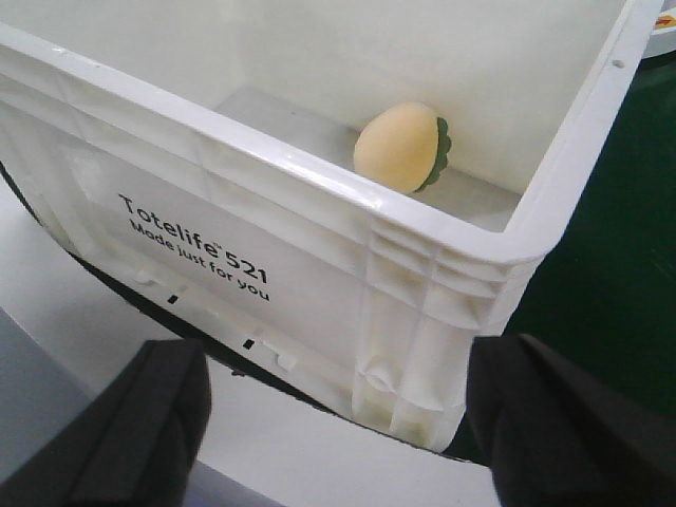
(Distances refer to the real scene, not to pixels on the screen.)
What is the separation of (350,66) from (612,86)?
0.28 m

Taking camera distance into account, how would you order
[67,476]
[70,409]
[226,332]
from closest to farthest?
[67,476]
[70,409]
[226,332]

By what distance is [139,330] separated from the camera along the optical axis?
1.176 feet

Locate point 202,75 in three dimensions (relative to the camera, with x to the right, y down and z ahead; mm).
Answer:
(-133, -159, 515)

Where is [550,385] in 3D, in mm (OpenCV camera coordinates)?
(36, 25, 90)

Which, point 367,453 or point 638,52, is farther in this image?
point 367,453

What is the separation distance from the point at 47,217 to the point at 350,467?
0.28 metres

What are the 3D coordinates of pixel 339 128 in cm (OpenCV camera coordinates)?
(0.2, -10.9, 52.3)

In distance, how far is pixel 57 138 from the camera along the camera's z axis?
309mm

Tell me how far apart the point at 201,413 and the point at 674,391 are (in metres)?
0.37

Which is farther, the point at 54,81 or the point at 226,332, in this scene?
the point at 226,332

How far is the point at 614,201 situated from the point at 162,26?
42.2 cm

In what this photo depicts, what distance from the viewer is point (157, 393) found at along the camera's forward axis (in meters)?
0.09

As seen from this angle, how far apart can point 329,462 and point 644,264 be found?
29.8cm

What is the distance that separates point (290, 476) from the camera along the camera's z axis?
0.32 metres

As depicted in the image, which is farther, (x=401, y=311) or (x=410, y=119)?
(x=410, y=119)

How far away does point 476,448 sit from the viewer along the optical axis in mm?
321

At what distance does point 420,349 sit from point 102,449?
0.19m

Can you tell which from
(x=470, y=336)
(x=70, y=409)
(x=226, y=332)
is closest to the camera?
(x=470, y=336)

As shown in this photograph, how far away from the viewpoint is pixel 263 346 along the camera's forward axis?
401mm

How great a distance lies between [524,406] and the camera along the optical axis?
8.6 centimetres

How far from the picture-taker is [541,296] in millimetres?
405

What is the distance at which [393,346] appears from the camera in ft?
0.90
